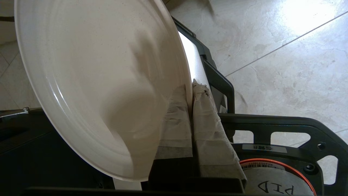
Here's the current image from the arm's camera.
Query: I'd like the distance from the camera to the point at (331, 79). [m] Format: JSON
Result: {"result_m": 0.522}
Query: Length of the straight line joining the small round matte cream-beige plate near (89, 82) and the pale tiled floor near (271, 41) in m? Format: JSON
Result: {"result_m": 0.540}
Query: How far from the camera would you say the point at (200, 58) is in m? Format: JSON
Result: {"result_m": 0.408}
